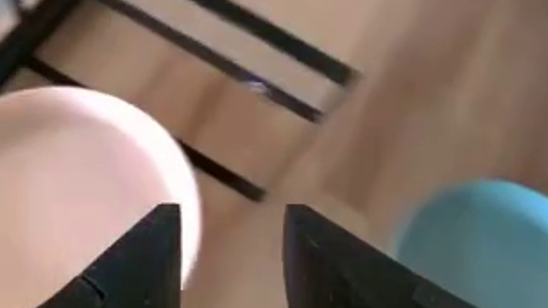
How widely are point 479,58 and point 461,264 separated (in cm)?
19.6

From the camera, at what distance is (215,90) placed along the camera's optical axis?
0.456 meters

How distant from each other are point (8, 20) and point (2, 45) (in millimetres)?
25

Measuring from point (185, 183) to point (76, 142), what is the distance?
0.284ft

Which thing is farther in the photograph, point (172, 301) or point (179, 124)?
point (179, 124)

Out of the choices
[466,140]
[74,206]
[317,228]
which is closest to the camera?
[317,228]

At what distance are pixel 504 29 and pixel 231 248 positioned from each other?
339mm

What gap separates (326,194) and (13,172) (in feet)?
0.743

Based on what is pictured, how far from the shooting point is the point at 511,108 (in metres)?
0.525

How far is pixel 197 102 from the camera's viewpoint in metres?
0.446

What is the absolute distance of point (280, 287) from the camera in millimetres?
402

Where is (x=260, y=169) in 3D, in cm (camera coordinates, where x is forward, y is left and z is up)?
(43.6, 1.2, -1.1)

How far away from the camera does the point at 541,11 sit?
588 mm

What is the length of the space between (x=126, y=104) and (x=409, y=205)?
0.224 m

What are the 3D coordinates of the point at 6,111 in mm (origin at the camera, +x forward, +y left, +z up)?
(382, 187, 29)

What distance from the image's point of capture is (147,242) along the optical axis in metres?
0.085

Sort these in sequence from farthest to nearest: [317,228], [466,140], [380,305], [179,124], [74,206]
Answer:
[466,140] → [179,124] → [74,206] → [317,228] → [380,305]

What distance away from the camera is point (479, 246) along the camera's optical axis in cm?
45.4

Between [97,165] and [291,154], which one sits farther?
[291,154]

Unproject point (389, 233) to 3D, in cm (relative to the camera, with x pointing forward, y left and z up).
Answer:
(44.2, -8.1, -5.8)

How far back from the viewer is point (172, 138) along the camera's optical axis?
0.427 meters

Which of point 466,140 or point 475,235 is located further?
point 466,140

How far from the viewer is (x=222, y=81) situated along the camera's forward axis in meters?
0.461
